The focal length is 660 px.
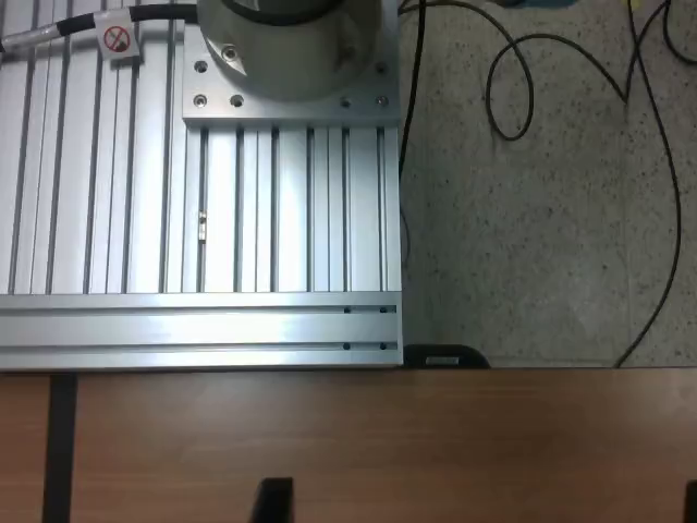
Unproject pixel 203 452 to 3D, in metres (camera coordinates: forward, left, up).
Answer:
(0.575, 0.124, -0.162)

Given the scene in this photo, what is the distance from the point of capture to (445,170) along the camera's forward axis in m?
1.381

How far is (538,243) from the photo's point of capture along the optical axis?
53.21 inches

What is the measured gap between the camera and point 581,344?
4.313 ft

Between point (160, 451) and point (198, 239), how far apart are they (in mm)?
187

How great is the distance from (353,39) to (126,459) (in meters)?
0.395

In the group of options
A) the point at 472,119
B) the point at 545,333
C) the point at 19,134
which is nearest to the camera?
the point at 19,134

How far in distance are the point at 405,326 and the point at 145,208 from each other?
2.707 feet

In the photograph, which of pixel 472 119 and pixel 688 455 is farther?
pixel 472 119

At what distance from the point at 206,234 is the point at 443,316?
0.838 m

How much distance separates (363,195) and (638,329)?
964 mm

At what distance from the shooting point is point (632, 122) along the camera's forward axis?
140.5cm

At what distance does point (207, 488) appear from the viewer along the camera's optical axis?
570 millimetres

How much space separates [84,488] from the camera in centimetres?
56.9

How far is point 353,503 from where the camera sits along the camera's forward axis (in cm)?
56.9

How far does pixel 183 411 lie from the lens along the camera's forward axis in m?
0.581

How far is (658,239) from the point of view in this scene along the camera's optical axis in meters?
1.354

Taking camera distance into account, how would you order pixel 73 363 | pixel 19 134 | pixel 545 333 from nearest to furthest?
pixel 73 363 < pixel 19 134 < pixel 545 333

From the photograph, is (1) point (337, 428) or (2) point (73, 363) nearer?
(2) point (73, 363)

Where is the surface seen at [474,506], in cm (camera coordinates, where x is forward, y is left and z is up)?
(57.0, -10.8, -20.6)

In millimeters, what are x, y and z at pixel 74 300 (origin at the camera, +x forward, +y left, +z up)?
(538, 219, -29)

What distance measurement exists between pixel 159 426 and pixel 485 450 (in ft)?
0.925
